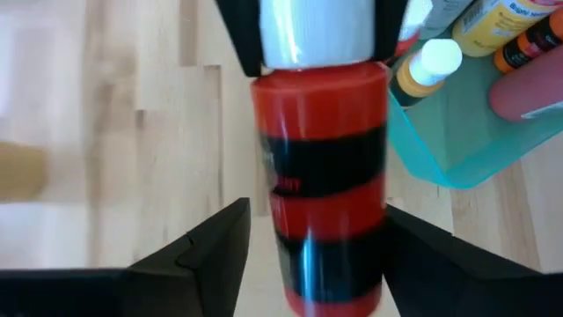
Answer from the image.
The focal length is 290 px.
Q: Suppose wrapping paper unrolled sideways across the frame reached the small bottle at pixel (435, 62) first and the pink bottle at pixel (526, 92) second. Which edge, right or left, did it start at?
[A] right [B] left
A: B
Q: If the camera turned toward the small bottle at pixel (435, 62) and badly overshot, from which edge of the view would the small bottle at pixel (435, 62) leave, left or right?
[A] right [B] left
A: B
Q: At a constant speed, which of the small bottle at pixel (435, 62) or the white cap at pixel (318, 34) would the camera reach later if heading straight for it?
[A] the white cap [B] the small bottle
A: B
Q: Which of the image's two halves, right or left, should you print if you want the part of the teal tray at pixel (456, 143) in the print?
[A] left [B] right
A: B
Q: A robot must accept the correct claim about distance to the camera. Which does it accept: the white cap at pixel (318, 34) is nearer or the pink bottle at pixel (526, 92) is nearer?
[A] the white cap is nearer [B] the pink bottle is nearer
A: A
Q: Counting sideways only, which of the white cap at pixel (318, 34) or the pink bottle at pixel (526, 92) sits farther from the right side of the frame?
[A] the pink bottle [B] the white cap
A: B
